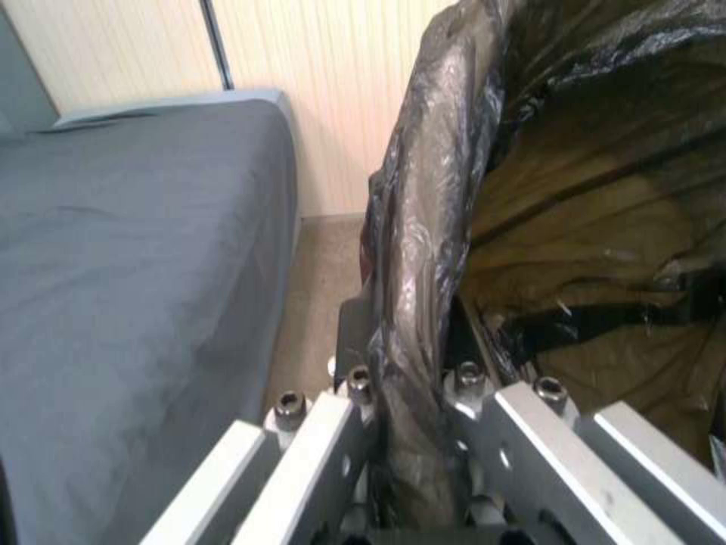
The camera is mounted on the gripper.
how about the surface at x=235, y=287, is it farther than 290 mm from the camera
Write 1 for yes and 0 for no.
1
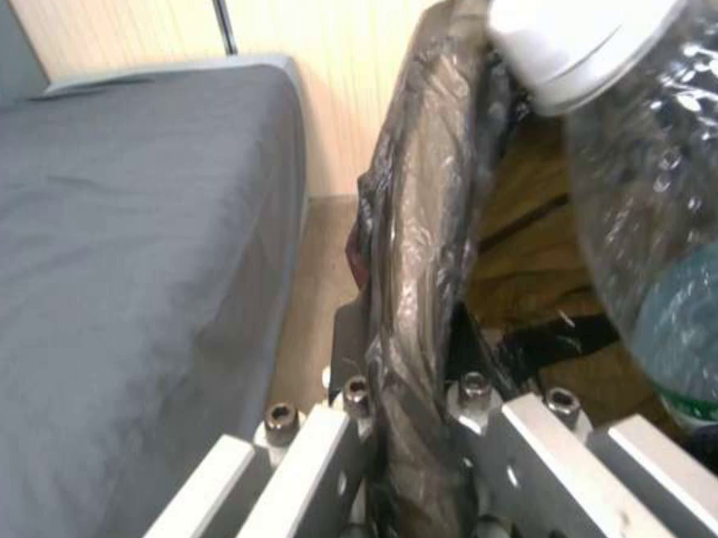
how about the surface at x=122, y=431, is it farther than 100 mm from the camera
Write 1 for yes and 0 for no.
1
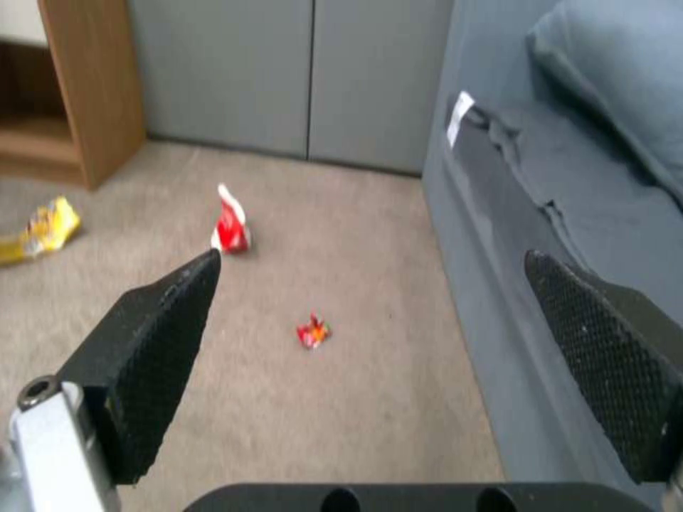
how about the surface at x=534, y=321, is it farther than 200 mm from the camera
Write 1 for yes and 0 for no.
1
